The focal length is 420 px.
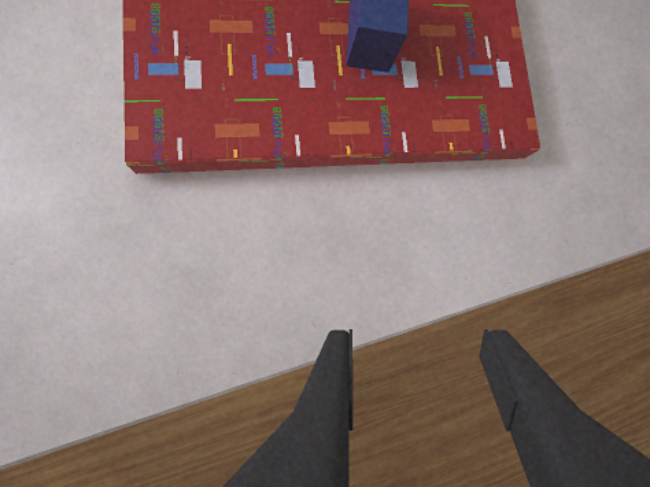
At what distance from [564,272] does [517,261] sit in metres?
0.030

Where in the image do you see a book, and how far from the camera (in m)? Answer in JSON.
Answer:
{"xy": [280, 37], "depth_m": 0.222}

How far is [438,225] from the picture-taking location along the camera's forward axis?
0.235 metres

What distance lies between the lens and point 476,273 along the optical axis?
23.4cm

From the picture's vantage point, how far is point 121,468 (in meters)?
0.799

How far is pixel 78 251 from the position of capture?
21.1 centimetres

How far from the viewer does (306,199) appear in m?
0.228

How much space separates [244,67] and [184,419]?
2.537 ft

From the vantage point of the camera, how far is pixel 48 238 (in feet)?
0.689

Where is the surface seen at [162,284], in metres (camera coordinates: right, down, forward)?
(-0.080, 0.020, 0.213)

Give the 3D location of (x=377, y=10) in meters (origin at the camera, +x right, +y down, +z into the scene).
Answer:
(0.025, -0.110, 0.193)

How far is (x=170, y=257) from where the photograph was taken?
0.216m

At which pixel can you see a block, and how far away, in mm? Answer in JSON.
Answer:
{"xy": [377, 11], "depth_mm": 193}

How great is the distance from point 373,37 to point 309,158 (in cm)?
6.6

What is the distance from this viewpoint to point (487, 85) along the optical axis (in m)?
0.233
